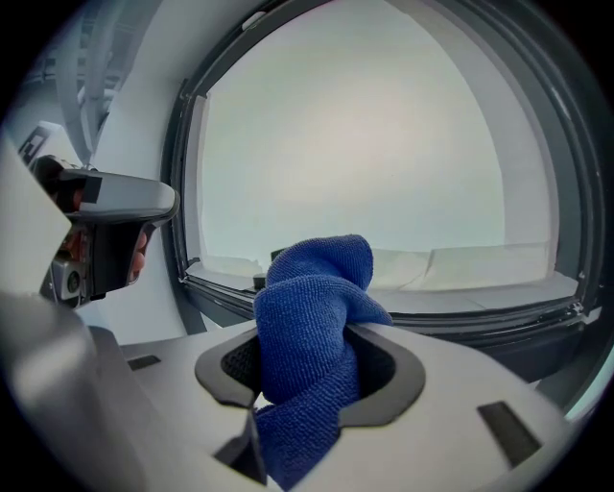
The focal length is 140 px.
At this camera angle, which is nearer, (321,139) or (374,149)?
(374,149)

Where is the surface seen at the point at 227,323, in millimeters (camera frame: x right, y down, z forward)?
(-180, 174, 279)

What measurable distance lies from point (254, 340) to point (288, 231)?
0.18 m

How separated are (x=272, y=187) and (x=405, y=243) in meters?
0.22

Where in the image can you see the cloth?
(316, 288)

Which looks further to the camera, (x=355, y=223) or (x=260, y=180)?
(x=260, y=180)

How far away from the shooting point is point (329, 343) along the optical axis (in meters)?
0.07

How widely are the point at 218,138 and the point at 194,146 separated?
0.564ft

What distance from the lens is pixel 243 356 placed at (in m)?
0.07

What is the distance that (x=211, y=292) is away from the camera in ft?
0.97

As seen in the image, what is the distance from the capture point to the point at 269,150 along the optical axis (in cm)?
23.6

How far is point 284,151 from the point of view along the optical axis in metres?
0.22

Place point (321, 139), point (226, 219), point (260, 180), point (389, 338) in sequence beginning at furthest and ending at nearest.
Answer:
point (226, 219) → point (260, 180) → point (321, 139) → point (389, 338)

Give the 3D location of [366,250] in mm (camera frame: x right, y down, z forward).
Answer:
(40, 3, 94)

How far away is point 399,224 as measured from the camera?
15.5cm

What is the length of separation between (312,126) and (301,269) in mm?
227

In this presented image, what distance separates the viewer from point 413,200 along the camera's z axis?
143mm

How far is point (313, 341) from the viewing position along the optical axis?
63 millimetres
